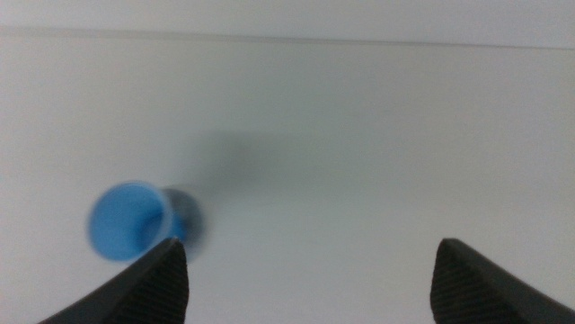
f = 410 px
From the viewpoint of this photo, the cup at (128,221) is 0.389 metres away.
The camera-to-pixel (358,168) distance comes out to 0.427 metres.
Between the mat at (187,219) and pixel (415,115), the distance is 0.269 metres.
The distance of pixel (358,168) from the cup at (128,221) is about 0.235 metres.
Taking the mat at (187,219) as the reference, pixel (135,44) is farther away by 0.084 metres.
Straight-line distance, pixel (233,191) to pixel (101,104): 0.198 metres.
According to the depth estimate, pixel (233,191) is 0.430 metres from the camera.
